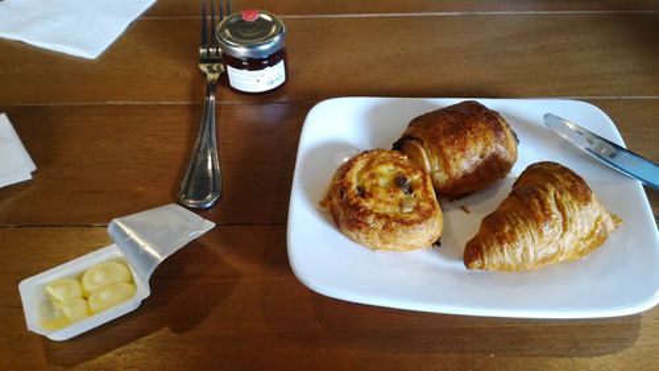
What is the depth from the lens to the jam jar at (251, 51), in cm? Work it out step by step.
Opposite edges: (251, 9), (251, 93)
Physical span across the line of sight: about 5.5 cm
Apparent span = 93 - 9 = 84 px
Focal length: about 510 px
Distance = focal length * physical span / apparent span = 510 * 5.5 / 84 = 33.4 cm
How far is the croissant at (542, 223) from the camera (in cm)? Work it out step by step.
Opposite edges: (568, 167), (466, 268)
Physical span across the line of sight: about 6.9 cm
Apparent span = sqrt((568 - 466)^2 + (268 - 167)^2) = 144 px
Distance = focal length * physical span / apparent span = 510 * 6.9 / 144 = 24.4 cm
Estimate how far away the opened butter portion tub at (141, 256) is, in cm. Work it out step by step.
Opposite edges: (28, 329), (198, 214)
Physical span across the line of sight: about 9.6 cm
Apparent span = sqrt((198 - 28)^2 + (329 - 214)^2) = 205 px
Distance = focal length * physical span / apparent span = 510 * 9.6 / 205 = 23.9 cm
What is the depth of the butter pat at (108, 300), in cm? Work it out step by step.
Opposite edges: (87, 305), (135, 285)
Physical span across the line of sight: about 2.3 cm
Apparent span = sqrt((135 - 87)^2 + (305 - 285)^2) = 52 px
Distance = focal length * physical span / apparent span = 510 * 2.3 / 52 = 22.6 cm
